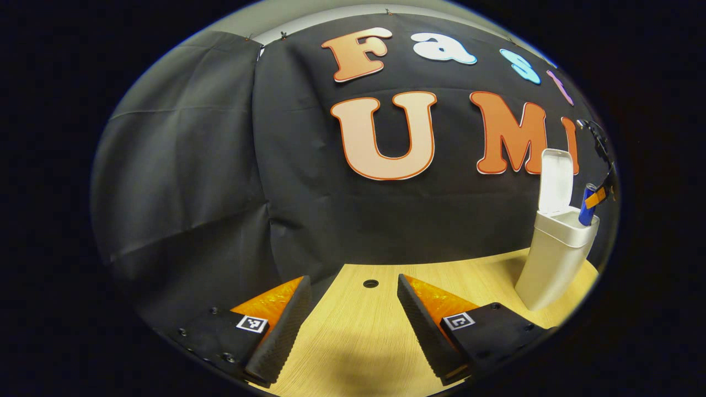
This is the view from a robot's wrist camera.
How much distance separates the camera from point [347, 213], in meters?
0.634
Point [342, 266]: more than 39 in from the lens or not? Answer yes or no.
no
